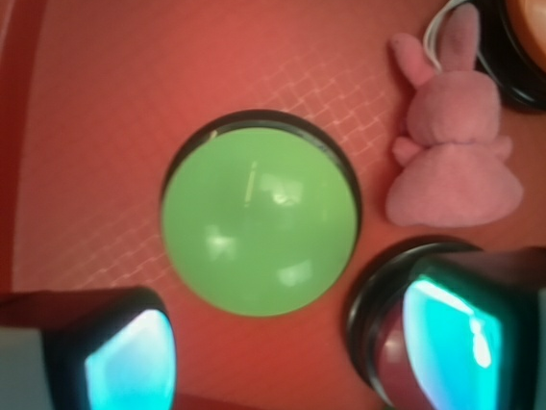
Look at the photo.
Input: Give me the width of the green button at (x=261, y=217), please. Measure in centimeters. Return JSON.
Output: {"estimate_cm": 7.0}
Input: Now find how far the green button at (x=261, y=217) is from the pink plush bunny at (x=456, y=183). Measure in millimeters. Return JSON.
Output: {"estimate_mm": 69}
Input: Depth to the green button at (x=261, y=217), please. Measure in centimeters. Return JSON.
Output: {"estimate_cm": 11.1}
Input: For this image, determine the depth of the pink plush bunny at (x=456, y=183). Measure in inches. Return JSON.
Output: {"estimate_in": 4.3}
